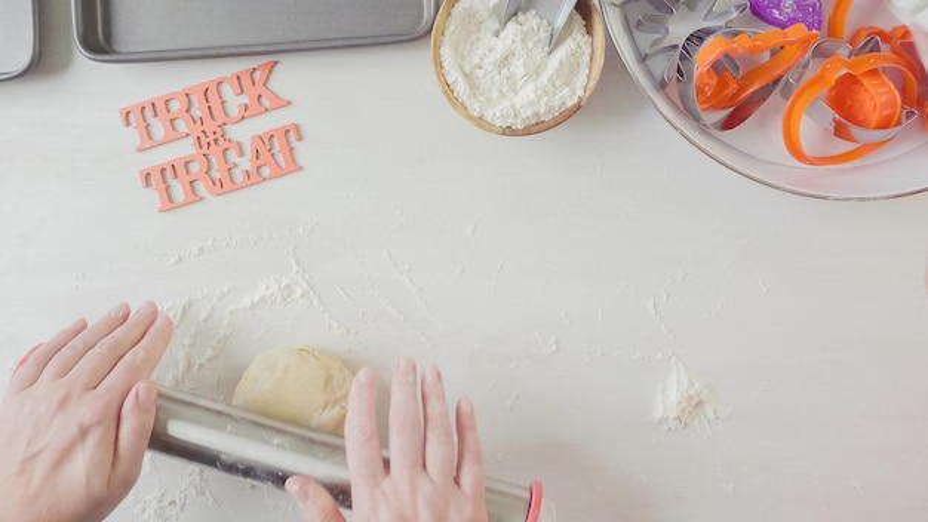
**Question:** For this image, determine the depth of the small pile of flour seen at (682, 399).
[a] 41.2 cm [b] 88.9 cm
**Answer:** b

**Question:** How far is the small pile of flour seen at (682, 399) to the ball of dough seen at (297, 389)?
[a] 12.6 cm [b] 26.4 cm [c] 6.1 cm
**Answer:** b

**Question:** If you stretched a string from the spot at (301, 390) straight to the pumpkin cookie cutter seen at (848, 98), how long would it be?
[a] 20.2 cm [b] 41.6 cm
**Answer:** b

**Question:** Depth estimate for the ball of dough, please.
[a] 86.3 cm [b] 40.3 cm
**Answer:** a

**Question:** Quick one: depth of the pumpkin cookie cutter seen at (848, 98)?
[a] 126.8 cm [b] 86.3 cm [c] 273.8 cm [d] 186.3 cm
**Answer:** b

**Question:** For this image, determine the depth of the spot at (301, 390).
[a] 202.7 cm [b] 86.3 cm [c] 132.2 cm
**Answer:** b

**Question:** Let me know the depth of the spot at (799, 61).
[a] 61.1 cm [b] 86.4 cm
**Answer:** b

